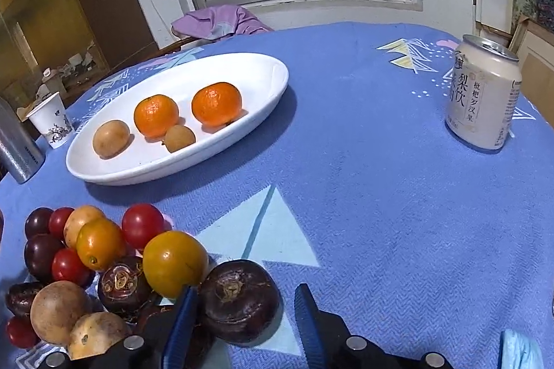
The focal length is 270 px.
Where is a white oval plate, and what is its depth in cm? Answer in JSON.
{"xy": [261, 78], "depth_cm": 28.1}
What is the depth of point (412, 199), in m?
0.159
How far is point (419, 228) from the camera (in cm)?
14.5
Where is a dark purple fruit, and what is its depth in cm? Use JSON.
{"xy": [238, 292], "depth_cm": 12.5}
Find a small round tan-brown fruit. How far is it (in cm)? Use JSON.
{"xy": [110, 140], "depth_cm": 25.8}
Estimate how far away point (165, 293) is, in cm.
14.0
